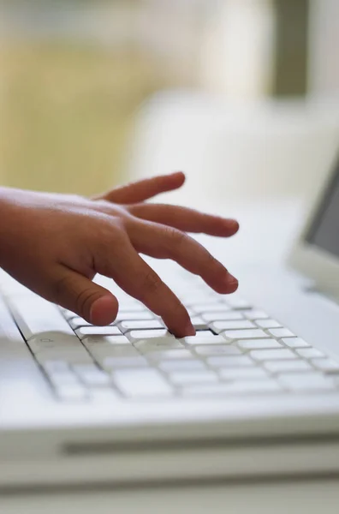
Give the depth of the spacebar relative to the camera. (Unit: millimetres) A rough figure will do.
Close to 471 mm.
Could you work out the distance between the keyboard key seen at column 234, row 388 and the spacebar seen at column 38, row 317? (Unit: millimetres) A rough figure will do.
Just about 125 mm.
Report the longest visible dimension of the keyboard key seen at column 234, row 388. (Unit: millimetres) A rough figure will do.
29 mm or so.
